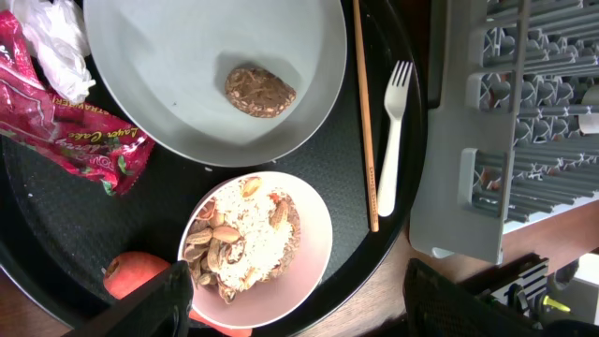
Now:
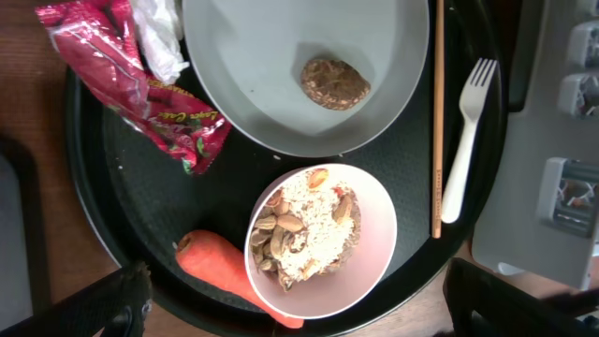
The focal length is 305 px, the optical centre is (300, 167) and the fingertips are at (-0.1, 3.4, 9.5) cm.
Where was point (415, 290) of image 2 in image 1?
[359, 284]
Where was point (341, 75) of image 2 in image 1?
[263, 84]
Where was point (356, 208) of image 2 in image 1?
[293, 212]
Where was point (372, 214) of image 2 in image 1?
[308, 217]
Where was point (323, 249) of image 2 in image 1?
[262, 256]
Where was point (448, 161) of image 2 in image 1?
[379, 159]
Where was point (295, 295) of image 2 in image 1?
[238, 305]
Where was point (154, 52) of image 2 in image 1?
[53, 71]
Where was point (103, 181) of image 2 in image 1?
[9, 213]
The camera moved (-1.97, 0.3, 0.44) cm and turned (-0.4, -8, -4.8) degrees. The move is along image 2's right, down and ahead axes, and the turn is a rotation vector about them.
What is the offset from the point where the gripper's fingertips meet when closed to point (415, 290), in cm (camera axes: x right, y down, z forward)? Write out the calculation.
Match in image 1: (359, 284)
Lens distortion: small
Corrected for the turn = (359, 284) rotated by (0.4, 8, 4.8) degrees = (394, 292)
Shift in x = 394 - 415 = -21 px
Pixels from centre = 394 - 300 = 94 px
Depth = (focal length · move right - pixels from centre · move ahead) / shift = (305 · (-1.97) - 94 · 0.44) / (-21) = (-600.85 - 41.36) / (-21) = -642.21 / (-21) = 30.6 cm
Right of the camera = (x - centre x) · depth / focal length = (415 - 300) · 30.6 / 305 = 11.5 cm
Down from the camera = (y - centre y) · depth / focal length = (290 - 167) · 30.6 / 305 = 12.3 cm
From the fingertips = (right, down, depth) - fingertips = (11.5, 12.3, 30.6) - (-0.1, 3.4, 9.5) = (11.6, 8.9, 21.1) cm
Is that point where the fingertips would close? no
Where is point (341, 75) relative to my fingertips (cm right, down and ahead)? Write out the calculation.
Match in image 1: (263, 84)
Lens distortion: small
Corrected for the turn = (263, 84) rotated by (0.4, 8, 4.8) degrees = (313, 81)
Shift in x = 313 - 341 = -28 px
Pixels from centre = 313 - 300 = 13 px
Depth = (focal length · move right - pixels from centre · move ahead) / shift = (305 · (-1.97) - 13 · 0.44) / (-28) = (-600.85 - 5.72) / (-28) = -606.57 / (-28) = 21.7 cm
Right of the camera = (x - centre x) · depth / focal length = (341 - 300) · 21.7 / 305 = 2.9 cm
Down from the camera = (y - centre y) · depth / focal length = (75 - 167) · 21.7 / 305 = -6.5 cm
From the fingertips = (right, down, depth) - fingertips = (2.9, -6.5, 21.7) - (-0.1, 3.4, 9.5) = (3.0, -9.9, 12.2) cm
Is that point where the fingertips would close? no
